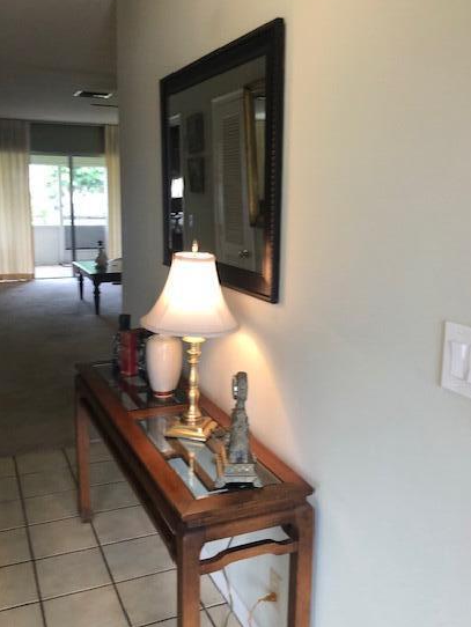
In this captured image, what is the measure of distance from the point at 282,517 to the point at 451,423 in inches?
20.6

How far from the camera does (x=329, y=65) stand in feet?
4.16

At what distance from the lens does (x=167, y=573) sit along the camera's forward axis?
7.12 feet

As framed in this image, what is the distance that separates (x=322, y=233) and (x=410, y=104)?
14.6 inches

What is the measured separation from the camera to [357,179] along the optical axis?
3.96 ft

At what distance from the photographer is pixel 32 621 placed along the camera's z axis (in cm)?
190

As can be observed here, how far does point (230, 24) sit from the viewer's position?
1690mm

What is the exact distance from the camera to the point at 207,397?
2.04 meters

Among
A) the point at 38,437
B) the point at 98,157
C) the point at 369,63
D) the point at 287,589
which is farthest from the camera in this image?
the point at 98,157

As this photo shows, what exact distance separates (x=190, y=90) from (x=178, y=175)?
319 millimetres

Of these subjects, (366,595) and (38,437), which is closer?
(366,595)

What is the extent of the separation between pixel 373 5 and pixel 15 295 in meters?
7.29

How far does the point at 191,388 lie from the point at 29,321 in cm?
493

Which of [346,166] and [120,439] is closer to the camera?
[346,166]

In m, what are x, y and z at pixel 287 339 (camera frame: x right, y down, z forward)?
(0.14, 0.07, 1.53)

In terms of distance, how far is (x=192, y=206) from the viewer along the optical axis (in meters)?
2.08

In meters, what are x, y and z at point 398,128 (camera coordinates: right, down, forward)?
(0.31, -0.35, 1.08)

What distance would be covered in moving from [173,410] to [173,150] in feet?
3.26

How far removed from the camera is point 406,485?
1147mm

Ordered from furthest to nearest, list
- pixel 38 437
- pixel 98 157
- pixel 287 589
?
pixel 98 157, pixel 38 437, pixel 287 589

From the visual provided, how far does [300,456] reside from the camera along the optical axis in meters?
1.50

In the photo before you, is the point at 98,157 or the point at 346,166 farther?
the point at 98,157

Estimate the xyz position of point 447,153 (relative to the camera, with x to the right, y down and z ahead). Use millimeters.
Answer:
(359, -272, 980)
